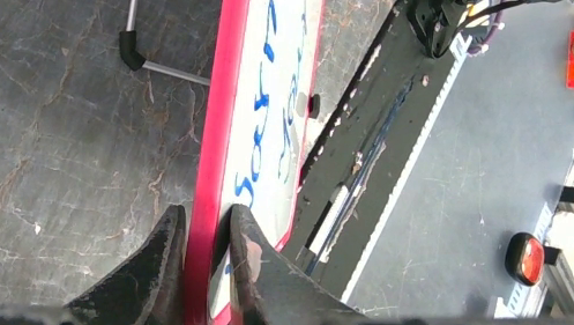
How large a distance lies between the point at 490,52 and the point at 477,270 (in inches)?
10.84

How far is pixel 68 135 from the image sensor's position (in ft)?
0.934

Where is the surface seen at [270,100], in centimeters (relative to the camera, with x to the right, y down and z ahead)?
(-0.6, -2.2, 17.5)

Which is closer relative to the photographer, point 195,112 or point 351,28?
point 195,112

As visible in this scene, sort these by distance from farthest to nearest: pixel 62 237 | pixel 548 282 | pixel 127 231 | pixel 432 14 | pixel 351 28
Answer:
pixel 548 282, pixel 432 14, pixel 351 28, pixel 127 231, pixel 62 237

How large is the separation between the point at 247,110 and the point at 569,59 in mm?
859

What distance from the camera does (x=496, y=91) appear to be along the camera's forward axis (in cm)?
68.0

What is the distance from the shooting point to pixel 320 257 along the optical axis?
1.503 ft

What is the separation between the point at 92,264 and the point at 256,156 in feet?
0.640

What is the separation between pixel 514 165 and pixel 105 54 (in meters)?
0.612

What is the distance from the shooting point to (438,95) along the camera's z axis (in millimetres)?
578

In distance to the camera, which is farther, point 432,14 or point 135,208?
point 432,14

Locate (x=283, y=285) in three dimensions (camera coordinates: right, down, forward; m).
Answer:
(-0.001, 0.022, 0.092)

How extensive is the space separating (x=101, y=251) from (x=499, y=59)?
1.866 ft

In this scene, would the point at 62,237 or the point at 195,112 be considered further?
the point at 195,112

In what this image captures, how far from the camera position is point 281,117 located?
8.22 inches

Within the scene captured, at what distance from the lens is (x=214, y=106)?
0.119 m

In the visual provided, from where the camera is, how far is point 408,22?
524 millimetres

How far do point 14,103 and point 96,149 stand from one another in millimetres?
57

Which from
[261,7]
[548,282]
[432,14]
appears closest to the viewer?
[261,7]

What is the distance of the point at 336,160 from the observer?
0.466 m

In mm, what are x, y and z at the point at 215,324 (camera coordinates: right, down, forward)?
(-18, 41, 126)

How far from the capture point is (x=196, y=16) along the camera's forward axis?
0.343 metres
